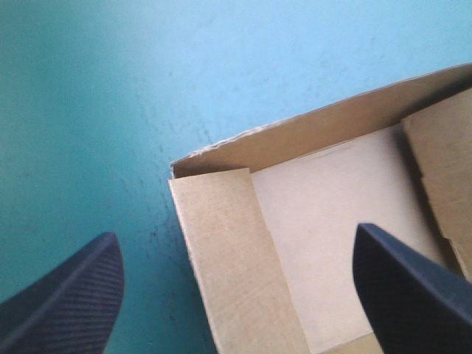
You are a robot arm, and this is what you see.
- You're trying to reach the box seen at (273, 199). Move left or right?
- Right
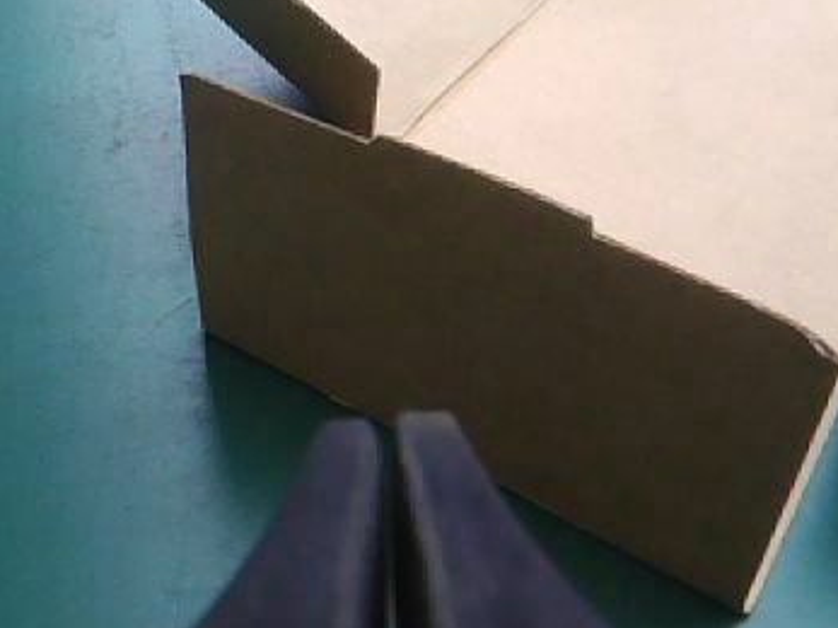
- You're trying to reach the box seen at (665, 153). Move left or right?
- Right
